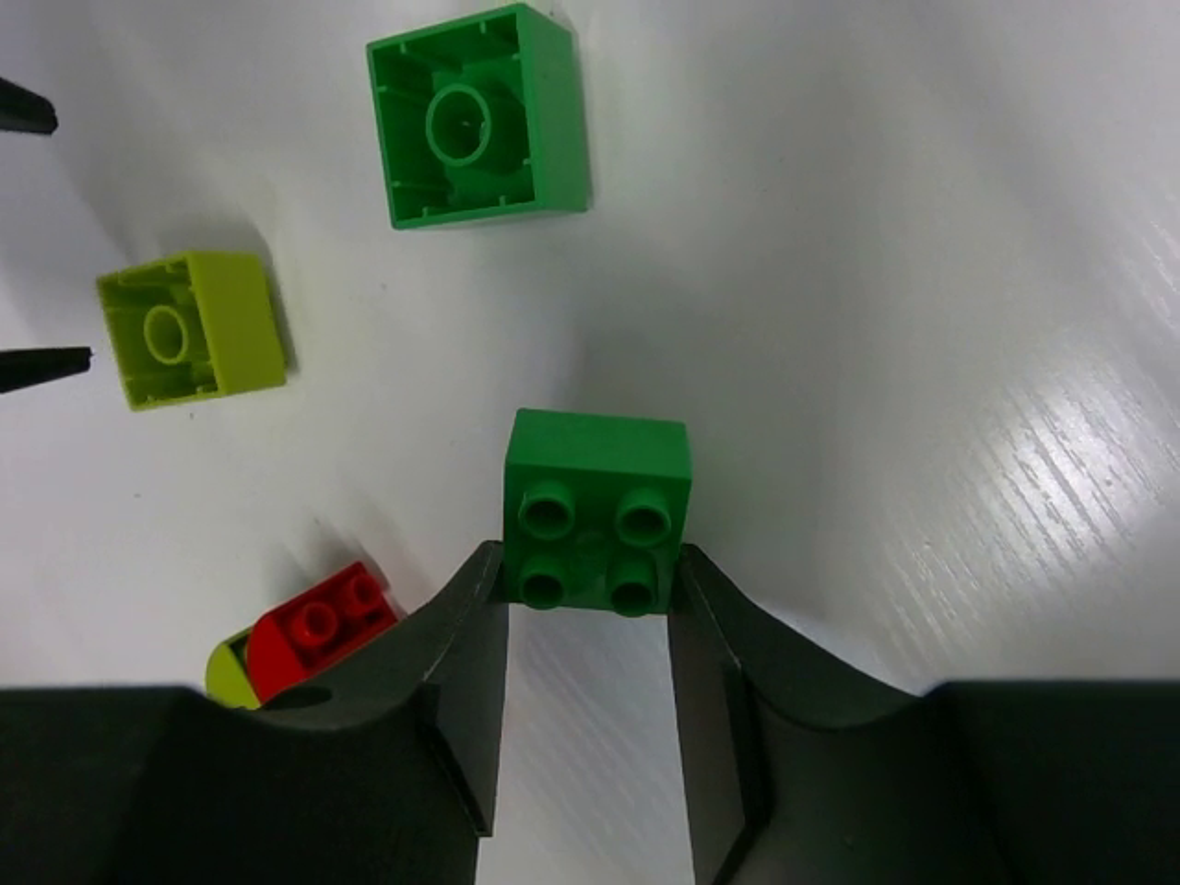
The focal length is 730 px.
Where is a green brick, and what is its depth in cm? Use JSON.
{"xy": [596, 483], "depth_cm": 12.3}
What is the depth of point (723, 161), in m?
0.129
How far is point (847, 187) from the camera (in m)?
0.122
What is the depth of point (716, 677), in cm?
9.9
